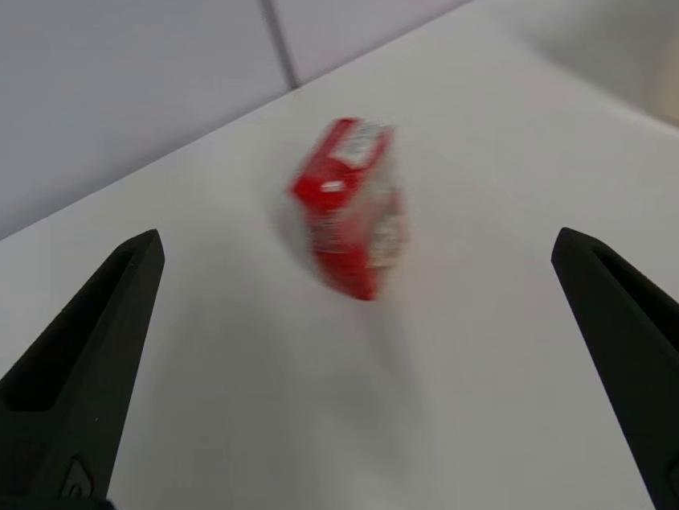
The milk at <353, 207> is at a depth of 0.220 metres.
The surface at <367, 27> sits 0.395 metres from the camera.
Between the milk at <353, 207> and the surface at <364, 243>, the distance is 0.028 metres.
